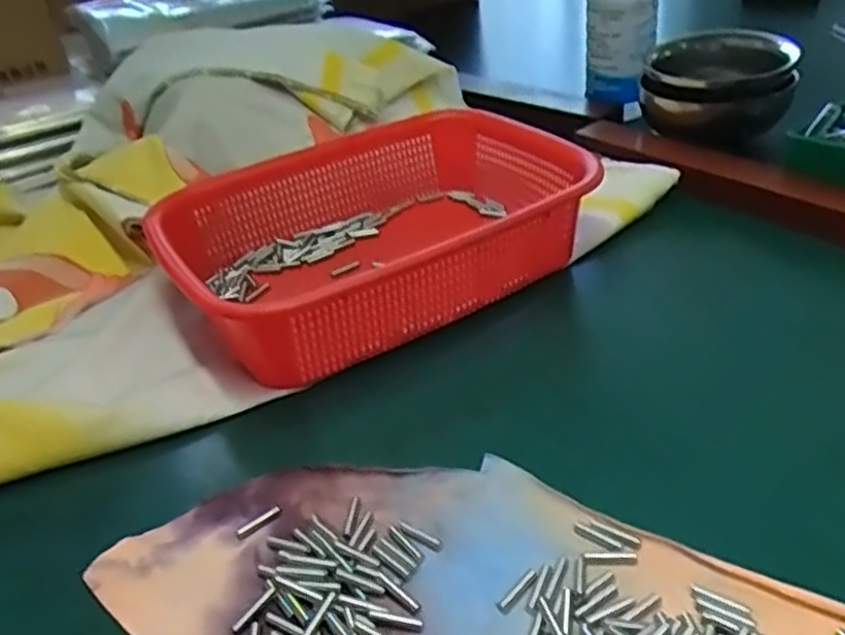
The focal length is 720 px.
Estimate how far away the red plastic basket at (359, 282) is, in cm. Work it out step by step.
Edges: (197, 308), (579, 146)
Physical span ≈ 29.9 cm
Apparent span = √((579 − 197)² + (308 − 146)²) = 415 px
Depth = focal length × physical span / apparent span = 720 × 29.9 / 415 = 51.9 cm
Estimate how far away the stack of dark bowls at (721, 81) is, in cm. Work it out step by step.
Edges: (640, 79), (800, 79)
Physical span ≈ 14.3 cm
Apparent span = 800 − 640 = 160 px
Depth = focal length × physical span / apparent span = 720 × 14.3 / 160 = 64.3 cm
